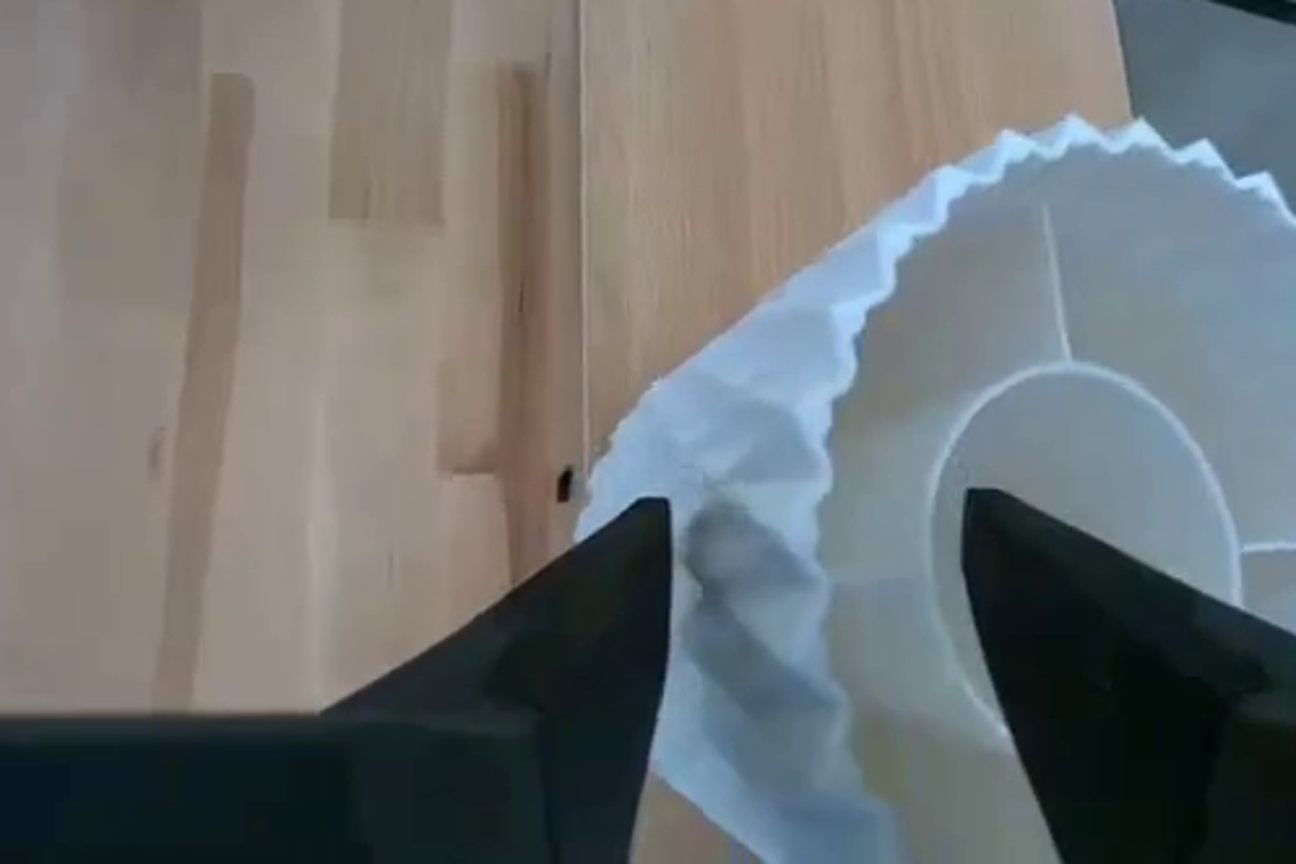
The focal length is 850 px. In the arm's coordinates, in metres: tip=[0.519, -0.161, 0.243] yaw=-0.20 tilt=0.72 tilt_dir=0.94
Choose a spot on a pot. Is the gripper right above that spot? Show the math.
Pot: pixel (750, 592)
Going straight down, the gripper lands at: (552, 607)
Offset right in the image: about -0.013 m (measured in the arm's xy plane; from this camera angle, the point appears right of the landing spot)
Offset up in the image: about -0.008 m
Image right, in the arm's axes = (cos(yaw), sin(yaw)) = (cos(-0.20), sin(-0.20)) = (0.980, -0.199)
Image up, in the arm's axes = (-sin(yaw), cos(yaw)) = (0.199, 0.980)
Move = offset right * image right + offset up * image up = -0.013 * (0.980, -0.199) + (-0.008) * (0.199, 0.980) = (-0.014, -0.005) m
Target = tip + move = (0.519, -0.161) + (-0.014, -0.005) = (0.505, -0.166) m
Length of the move = sqrt((-0.014)^2 + (-0.005)^2) = 0.015 m
Lined up (within 0.02 m)? 0.015 < 0.02, so yes
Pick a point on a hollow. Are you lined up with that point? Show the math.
Hollow: pixel (1122, 487)
Going straight down, the gripper lands at: (552, 607)
Offset right in the image: about 0.083 m
Offset up in the image: about 0.017 m
Image right, in the arm's axes = (cos(yaw), sin(yaw)) = (cos(-0.20), sin(-0.20)) = (0.980, -0.199)
Image up, in the arm's axes = (-sin(yaw), cos(yaw)) = (0.199, 0.980)
Move = offset right * image right + offset up * image up = 0.083 * (0.980, -0.199) + 0.017 * (0.199, 0.980) = (0.085, 0.000) m
Target = tip + move = (0.519, -0.161) + (0.085, 0.000) = (0.604, -0.161) m
Length of the move = sqrt(0.085^2 + 0.000^2) = 0.085 m
Lined up (within 0.02 m)? 0.085 >= 0.02, so no
